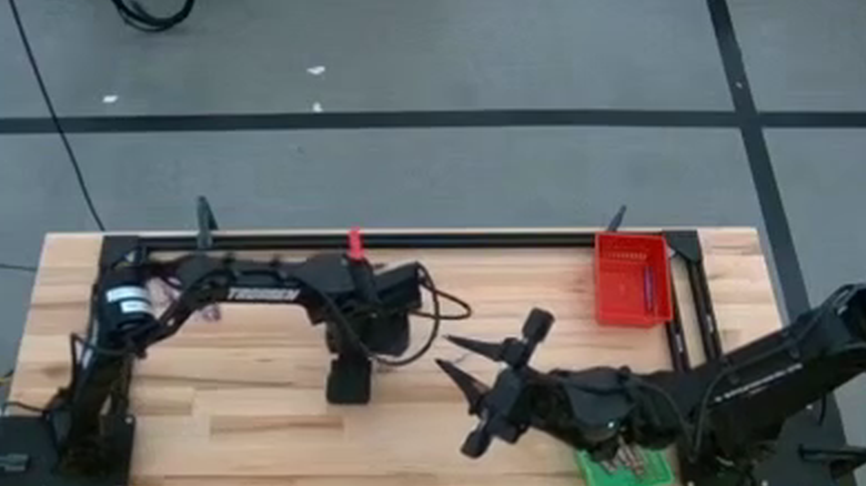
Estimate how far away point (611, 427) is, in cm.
68.5
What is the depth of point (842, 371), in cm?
75.1
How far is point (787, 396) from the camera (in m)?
0.83
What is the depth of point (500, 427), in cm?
72.1
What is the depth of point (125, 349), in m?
0.76
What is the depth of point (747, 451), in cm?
90.5
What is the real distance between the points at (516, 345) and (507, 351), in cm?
1.2
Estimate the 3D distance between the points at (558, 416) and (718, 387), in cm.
16.2
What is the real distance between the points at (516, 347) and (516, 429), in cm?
9.7
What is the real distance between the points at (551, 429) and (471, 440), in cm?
8.8
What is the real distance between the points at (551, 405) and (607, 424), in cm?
8.6
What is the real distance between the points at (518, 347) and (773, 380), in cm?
25.6
